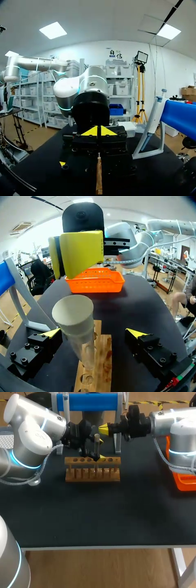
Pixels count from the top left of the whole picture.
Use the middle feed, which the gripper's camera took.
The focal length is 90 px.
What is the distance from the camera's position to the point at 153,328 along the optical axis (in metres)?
0.253

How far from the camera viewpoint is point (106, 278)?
38.4cm

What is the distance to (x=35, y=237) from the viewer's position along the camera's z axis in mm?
2704

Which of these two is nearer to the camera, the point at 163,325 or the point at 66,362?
the point at 66,362

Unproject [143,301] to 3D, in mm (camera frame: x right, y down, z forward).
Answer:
(220, 34, 381)

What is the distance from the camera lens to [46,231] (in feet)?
9.388

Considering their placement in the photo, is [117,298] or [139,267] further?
[139,267]

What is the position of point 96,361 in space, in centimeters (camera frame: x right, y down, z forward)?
(0.0, 16.9, 16.9)

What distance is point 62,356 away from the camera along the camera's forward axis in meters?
0.188

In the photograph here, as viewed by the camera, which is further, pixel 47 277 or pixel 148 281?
pixel 148 281

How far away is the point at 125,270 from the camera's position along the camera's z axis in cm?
186.4

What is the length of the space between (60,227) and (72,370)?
4.885 meters

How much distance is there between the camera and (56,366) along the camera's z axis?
0.515ft

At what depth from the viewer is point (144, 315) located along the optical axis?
31.1cm

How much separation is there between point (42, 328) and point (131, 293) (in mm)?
439

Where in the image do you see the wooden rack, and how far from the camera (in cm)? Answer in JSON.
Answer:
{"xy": [101, 357], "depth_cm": 17.9}

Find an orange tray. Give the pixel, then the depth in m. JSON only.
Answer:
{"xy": [95, 283], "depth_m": 0.406}

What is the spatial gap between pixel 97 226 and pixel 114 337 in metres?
0.285

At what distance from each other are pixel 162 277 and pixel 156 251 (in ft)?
5.329
